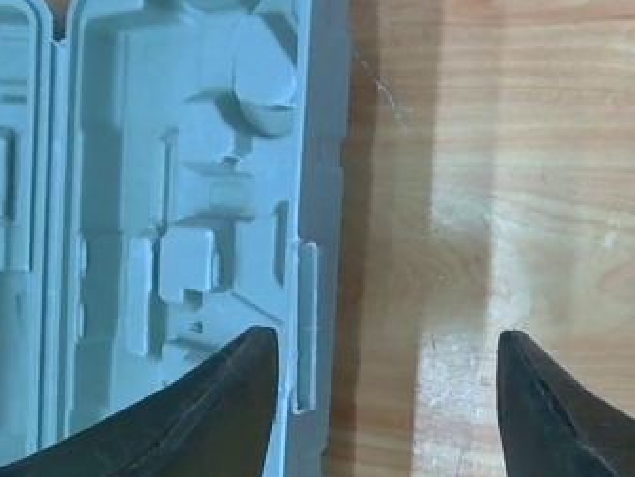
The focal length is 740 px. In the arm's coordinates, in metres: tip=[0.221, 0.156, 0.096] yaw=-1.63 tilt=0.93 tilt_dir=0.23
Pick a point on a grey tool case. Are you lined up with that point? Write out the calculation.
Grey tool case: pixel (56, 219)
Where the gripper would land if lowered straight down: (495, 318)
Offset right in the image ≈ -0.159 m
Offset up in the image ≈ 0.033 m
Image right, in the arm's axes = (cos(yaw), sin(yaw)) = (cos(-1.63), sin(-1.63)) = (-0.059, -0.998)
Image up, in the arm's axes = (-sin(yaw), cos(yaw)) = (0.998, -0.059)
Move = offset right × image right + offset up × image up = -0.159 × (-0.059, -0.998) + 0.033 × (0.998, -0.059) = (0.042, 0.157) m
Goal = tip + move = (0.221, 0.156) + (0.042, 0.157) = (0.263, 0.313) m
Length of the move = √(0.042² + 0.157²) = 0.163 m
Lined up (within 0.02 m)? 0.163 ≥ 0.02, so no
